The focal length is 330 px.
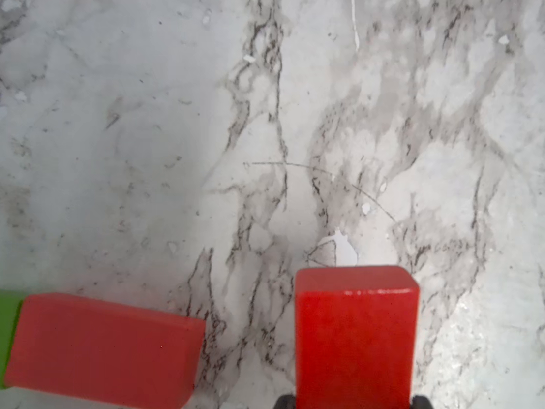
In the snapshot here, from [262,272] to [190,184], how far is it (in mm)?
47

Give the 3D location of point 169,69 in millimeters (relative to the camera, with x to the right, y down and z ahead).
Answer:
(-43, -56, 163)

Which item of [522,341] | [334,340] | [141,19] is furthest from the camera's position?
[141,19]

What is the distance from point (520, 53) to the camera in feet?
0.455

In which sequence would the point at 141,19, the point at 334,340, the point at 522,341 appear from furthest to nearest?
1. the point at 141,19
2. the point at 522,341
3. the point at 334,340

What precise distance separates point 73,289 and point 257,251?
0.076 meters

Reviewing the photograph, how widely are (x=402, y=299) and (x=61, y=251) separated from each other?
0.475 feet

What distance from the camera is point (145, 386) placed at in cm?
13.1

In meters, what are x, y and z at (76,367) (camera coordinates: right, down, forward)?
(-0.068, 0.056, 0.136)

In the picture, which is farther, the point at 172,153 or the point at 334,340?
the point at 172,153

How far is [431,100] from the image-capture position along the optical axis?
0.143 meters

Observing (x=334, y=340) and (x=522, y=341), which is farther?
(x=522, y=341)

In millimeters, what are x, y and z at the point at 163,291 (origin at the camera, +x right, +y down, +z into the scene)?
(-43, 34, 150)

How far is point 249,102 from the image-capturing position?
15.6 cm

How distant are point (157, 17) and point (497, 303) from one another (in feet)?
0.634

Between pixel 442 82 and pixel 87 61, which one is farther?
pixel 87 61

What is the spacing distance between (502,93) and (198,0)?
0.146 m

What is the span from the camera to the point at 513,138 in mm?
135

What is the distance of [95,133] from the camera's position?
16.5cm

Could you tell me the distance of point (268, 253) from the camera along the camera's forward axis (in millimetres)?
145

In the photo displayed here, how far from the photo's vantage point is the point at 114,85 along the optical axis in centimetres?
16.6

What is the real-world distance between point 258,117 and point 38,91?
0.309 ft

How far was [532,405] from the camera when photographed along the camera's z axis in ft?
0.391
